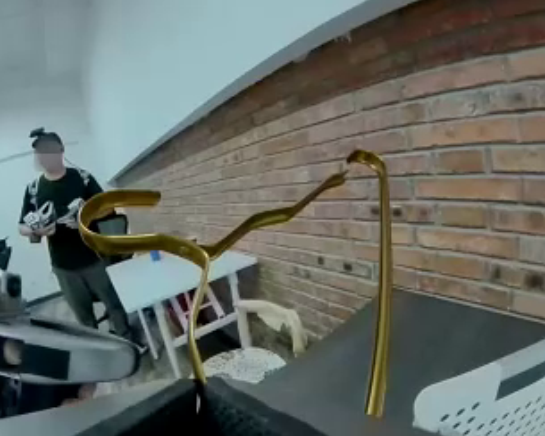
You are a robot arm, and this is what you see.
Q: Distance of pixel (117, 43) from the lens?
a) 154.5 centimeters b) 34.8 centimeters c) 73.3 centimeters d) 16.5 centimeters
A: a)
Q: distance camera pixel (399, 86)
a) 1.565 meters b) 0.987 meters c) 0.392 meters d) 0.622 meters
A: d)
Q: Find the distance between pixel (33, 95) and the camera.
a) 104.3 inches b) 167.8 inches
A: a)
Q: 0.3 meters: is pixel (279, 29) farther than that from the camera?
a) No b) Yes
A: b)
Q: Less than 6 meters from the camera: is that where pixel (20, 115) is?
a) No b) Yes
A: b)
